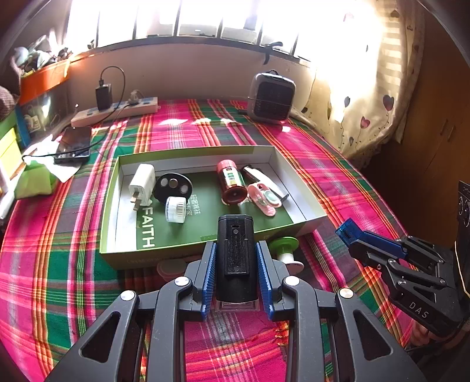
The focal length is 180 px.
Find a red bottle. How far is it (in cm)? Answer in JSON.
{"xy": [231, 182], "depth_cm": 21.0}
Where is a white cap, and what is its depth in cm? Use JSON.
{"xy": [176, 209], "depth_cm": 17.6}
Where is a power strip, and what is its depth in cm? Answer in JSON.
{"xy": [128, 110], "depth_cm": 36.3}
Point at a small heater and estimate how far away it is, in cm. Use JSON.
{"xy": [271, 97], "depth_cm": 39.9}
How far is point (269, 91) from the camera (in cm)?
39.0
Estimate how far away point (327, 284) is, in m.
0.172
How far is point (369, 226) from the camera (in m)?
0.251
